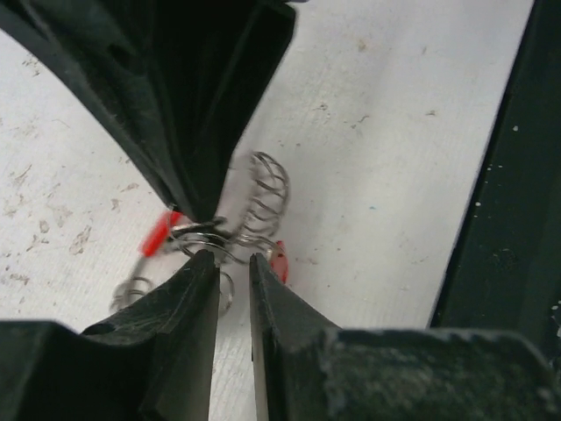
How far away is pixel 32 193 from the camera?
26.5cm

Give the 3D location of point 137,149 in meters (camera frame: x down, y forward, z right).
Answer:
(-0.019, 0.113, -0.044)

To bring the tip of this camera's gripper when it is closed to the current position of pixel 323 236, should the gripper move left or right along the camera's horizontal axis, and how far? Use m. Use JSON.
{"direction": "right", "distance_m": 0.046}

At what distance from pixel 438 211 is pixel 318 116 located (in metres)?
0.100

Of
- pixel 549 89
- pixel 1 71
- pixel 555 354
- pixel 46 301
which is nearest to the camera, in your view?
pixel 555 354

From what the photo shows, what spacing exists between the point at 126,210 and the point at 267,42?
18.0 cm

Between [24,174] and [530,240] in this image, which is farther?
[24,174]

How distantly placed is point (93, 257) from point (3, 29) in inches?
7.38

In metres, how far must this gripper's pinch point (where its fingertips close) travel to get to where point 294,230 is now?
0.101

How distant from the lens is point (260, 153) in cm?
26.2

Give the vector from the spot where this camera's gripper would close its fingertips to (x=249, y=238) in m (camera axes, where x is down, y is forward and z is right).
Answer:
(-0.001, 0.096, -0.001)

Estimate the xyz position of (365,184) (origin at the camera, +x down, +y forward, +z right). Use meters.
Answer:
(-0.017, 0.251, 0.054)

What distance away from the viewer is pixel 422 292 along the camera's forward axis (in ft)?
0.756

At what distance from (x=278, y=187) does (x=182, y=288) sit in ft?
0.530

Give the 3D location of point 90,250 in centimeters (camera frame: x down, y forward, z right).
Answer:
(2.7, 24.9, -13.1)

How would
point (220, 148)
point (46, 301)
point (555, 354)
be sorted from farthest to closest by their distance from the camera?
1. point (46, 301)
2. point (555, 354)
3. point (220, 148)

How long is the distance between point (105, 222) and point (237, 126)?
16.6cm

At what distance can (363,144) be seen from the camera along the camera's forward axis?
260mm

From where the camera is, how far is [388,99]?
0.880ft

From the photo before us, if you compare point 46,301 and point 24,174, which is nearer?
point 46,301

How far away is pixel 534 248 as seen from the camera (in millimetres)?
233

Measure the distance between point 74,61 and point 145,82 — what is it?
18mm

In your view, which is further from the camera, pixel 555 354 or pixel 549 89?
pixel 549 89

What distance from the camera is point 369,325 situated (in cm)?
22.6

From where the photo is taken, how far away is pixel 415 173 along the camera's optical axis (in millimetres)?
252

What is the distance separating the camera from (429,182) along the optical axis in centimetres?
24.9

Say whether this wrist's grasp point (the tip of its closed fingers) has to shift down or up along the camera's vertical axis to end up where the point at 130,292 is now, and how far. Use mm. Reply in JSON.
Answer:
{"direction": "down", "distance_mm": 34}
